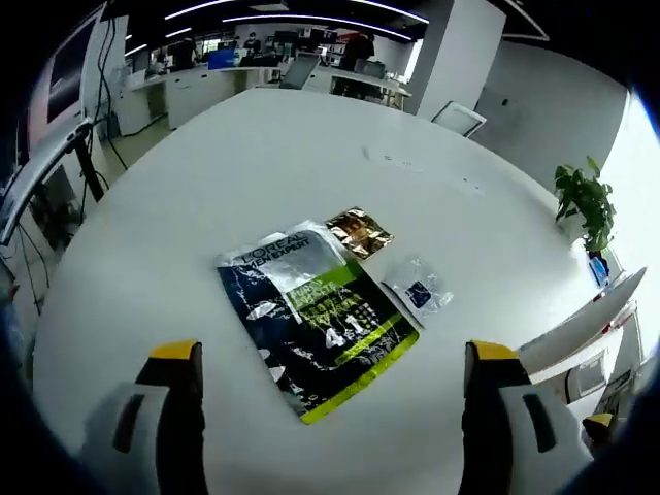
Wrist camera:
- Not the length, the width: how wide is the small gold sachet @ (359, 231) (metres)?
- 0.061 m
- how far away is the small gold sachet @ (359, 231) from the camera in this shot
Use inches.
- 9.4 in
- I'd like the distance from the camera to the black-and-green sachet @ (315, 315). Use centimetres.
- 16.6 cm
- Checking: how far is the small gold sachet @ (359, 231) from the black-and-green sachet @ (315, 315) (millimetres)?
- 110 mm
